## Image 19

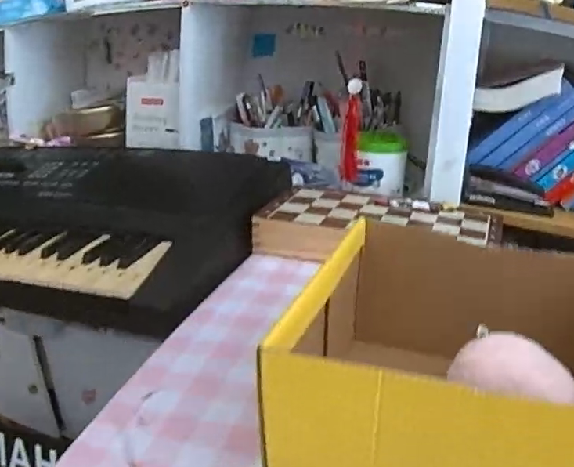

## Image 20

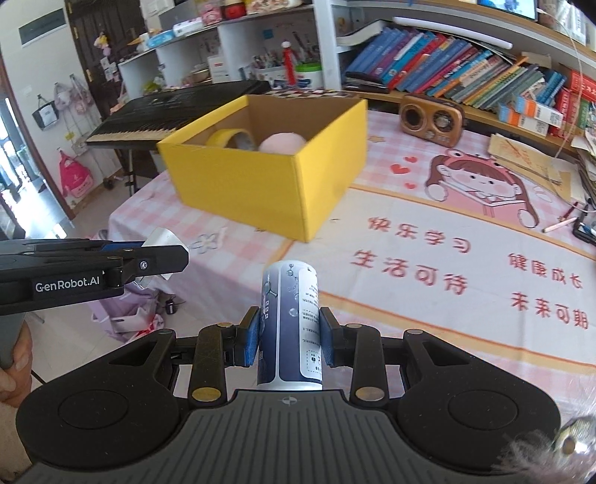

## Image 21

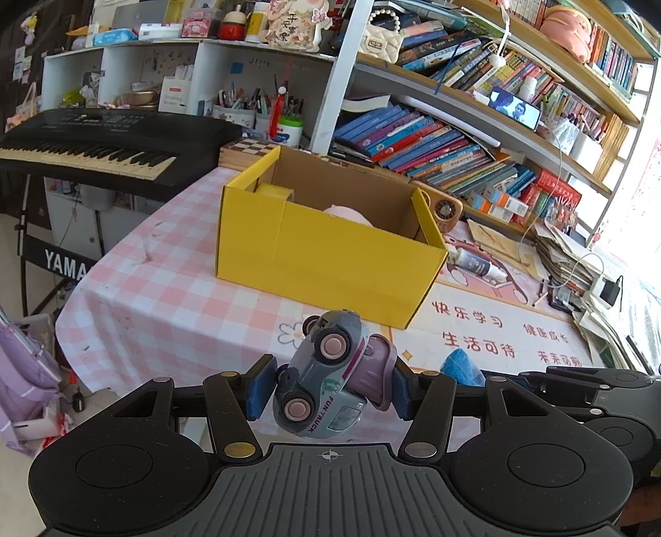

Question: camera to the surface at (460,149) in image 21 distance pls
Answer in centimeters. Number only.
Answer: 76.8

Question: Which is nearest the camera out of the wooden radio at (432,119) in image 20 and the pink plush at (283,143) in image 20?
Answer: pink plush

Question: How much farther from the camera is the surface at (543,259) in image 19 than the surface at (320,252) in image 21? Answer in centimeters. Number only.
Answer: 11.3

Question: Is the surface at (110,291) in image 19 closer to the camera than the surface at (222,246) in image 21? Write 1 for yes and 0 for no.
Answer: 0

